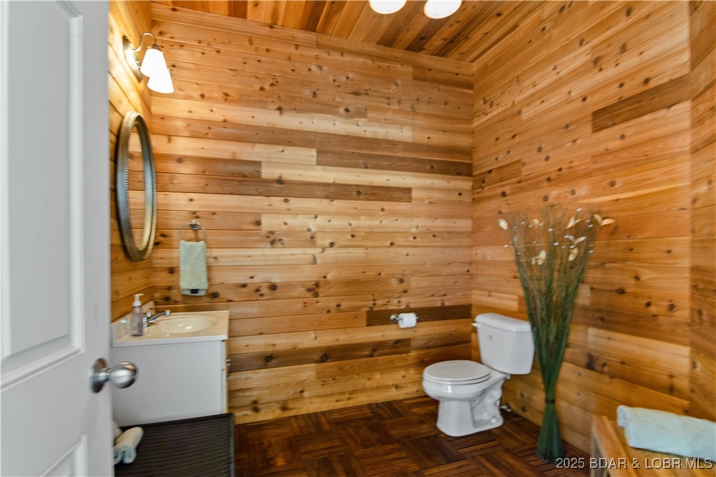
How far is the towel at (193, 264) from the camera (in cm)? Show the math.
Endpoints: (193, 241), (193, 295)
Physical size: about 35.9 cm
Size in the image = 295 - 241 = 54 px
Focal length: about 320 px
Distance from the camera = focal length * physical size / size in the image = 320 * 35.9 / 54 = 212.7 cm
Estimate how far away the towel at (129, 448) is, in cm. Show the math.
Endpoints: (136, 426), (123, 464)
Physical size: about 14.5 cm
Size in the image = sqrt((136 - 123)^2 + (464 - 426)^2) = 40 px
Distance from the camera = focal length * physical size / size in the image = 320 * 14.5 / 40 = 116.0 cm
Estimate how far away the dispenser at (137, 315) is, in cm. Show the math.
Endpoints: (136, 294), (137, 336)
Physical size: about 20.3 cm
Size in the image = sqrt((137 - 136)^2 + (336 - 294)^2) = 42 px
Distance from the camera = focal length * physical size / size in the image = 320 * 20.3 / 42 = 154.7 cm
